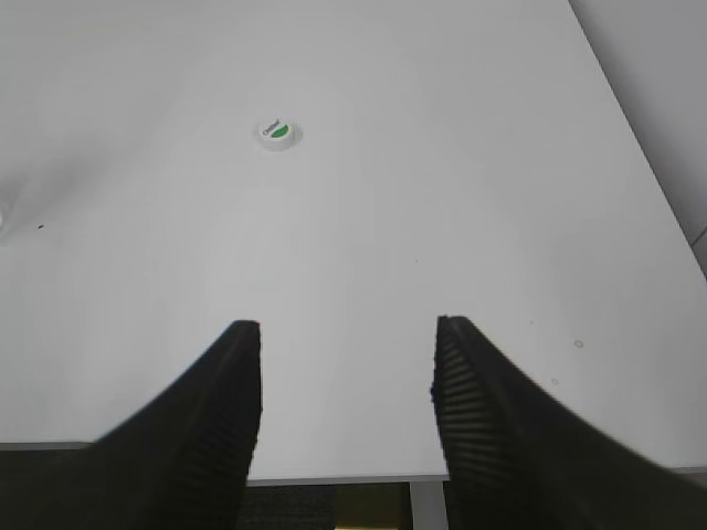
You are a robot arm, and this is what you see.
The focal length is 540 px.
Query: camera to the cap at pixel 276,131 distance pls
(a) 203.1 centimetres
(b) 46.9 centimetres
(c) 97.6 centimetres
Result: (b)
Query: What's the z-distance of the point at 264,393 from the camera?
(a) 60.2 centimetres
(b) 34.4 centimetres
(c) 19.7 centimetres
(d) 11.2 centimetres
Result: (b)
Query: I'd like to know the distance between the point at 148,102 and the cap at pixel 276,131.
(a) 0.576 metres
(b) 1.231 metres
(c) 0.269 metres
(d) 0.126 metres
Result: (d)
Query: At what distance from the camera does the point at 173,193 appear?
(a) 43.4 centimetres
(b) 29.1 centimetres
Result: (a)
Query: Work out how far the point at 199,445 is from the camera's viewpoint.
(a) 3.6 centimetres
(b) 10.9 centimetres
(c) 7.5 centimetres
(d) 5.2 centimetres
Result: (c)
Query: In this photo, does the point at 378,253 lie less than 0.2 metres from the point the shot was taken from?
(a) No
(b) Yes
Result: (a)
